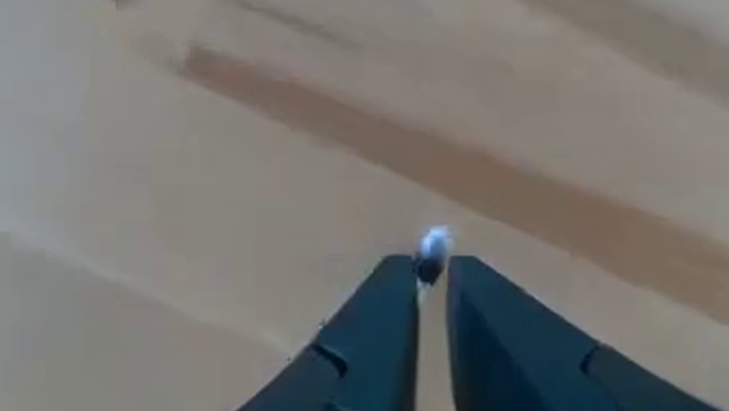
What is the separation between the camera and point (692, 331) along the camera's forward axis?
0.537ft

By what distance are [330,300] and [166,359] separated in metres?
0.036

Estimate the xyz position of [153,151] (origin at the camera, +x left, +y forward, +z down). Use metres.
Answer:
(0.043, 0.143, -0.011)

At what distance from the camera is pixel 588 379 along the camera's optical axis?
0.068 m

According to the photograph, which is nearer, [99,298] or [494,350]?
[494,350]

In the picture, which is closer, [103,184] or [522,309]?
[522,309]

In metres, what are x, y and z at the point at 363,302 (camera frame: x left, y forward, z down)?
(0.000, 0.086, 0.012)

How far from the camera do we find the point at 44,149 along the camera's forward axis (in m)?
0.141

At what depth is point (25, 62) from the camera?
0.452 feet

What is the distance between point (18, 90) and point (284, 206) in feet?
0.189

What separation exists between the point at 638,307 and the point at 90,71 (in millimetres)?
129

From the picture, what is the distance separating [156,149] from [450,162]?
0.201 ft

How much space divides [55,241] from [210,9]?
0.056 meters

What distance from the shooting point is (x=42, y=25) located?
0.137 m

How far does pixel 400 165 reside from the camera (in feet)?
0.492

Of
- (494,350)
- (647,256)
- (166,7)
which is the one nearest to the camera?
(494,350)

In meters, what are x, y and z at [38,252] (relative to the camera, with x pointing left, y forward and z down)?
(0.066, 0.143, 0.009)

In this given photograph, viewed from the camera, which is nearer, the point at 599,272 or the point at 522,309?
the point at 522,309

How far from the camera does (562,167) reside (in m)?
0.154

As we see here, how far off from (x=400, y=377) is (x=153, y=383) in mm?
96

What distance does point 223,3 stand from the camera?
0.462 feet

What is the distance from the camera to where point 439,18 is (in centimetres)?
14.7

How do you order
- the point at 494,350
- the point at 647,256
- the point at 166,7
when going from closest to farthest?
the point at 494,350, the point at 166,7, the point at 647,256
